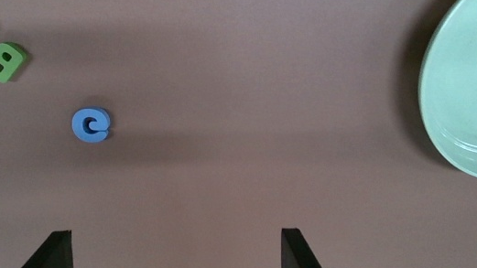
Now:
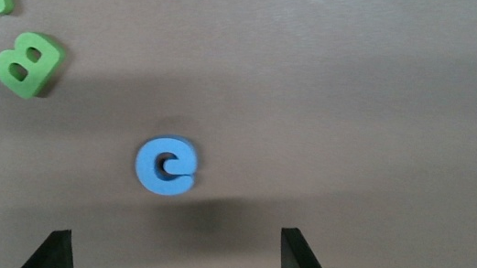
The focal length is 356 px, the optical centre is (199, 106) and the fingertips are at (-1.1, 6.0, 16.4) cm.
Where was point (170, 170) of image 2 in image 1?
[92, 128]
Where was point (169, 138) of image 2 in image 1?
[91, 109]
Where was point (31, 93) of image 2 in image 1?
[6, 79]
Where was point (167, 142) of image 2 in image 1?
[89, 111]
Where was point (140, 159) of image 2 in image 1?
[74, 121]
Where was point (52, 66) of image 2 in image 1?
[19, 64]
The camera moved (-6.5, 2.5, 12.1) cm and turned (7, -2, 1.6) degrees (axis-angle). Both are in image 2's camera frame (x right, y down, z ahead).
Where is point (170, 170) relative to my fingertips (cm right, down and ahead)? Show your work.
Same point in image 1: (92, 128)
Lens distortion: small
Corrected for the turn = (92, 128) rotated by (-7, 2, -1.6) degrees = (105, 175)
Parallax in x = 105 − 170 = -65 px
Pixels from centre = 105 − 199 = -94 px
Depth = (focal length × move right − pixels from centre × move ahead) ÷ parallax = (356 × (-6.5) − (-94) × 12.1) ÷ (-65) = (-2314 − (-1137.4)) ÷ (-65) = -1176.6 ÷ (-65) = 18.1 cm
Right of the camera = (x − centre x) × depth ÷ focal length = (170 − 199) × 18.1 ÷ 356 = -1.5 cm
Down from the camera = (y − centre y) × depth ÷ focal length = (170 − 106) × 18.1 ÷ 356 = 3.3 cm
From the fingertips = (right, down, depth) − fingertips = (-1.5, 3.3, 18.1) − (-1.1, 6.0, 16.4) = (-0.4, -2.7, 1.7) cm
Between the fingers? no
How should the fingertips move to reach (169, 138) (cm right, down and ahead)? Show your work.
Same point in image 1: (91, 109)
Lens distortion: small
Corrected for the turn = (91, 109) rotated by (-7, 2, -1.6) degrees = (104, 155)
Parallax in x = 104 − 169 = -65 px
Pixels from centre = 104 − 199 = -95 px
Depth = (focal length × move right − pixels from centre × move ahead) ÷ parallax = (356 × (-6.5) − (-95) × 12.1) ÷ (-65) = (-2314 − (-1149.5)) ÷ (-65) = -1164.5 ÷ (-65) = 17.9 cm
Right of the camera = (x − centre x) × depth ÷ focal length = (169 − 199) × 17.9 ÷ 356 = -1.5 cm
Down from the camera = (y − centre y) × depth ÷ focal length = (138 − 106) × 17.9 ÷ 356 = 1.6 cm
From the fingertips = (right, down, depth) − fingertips = (-1.5, 1.6, 17.9) − (-1.1, 6.0, 16.4) = (-0.4, -4.4, 1.5) cm
Between the fingers? no
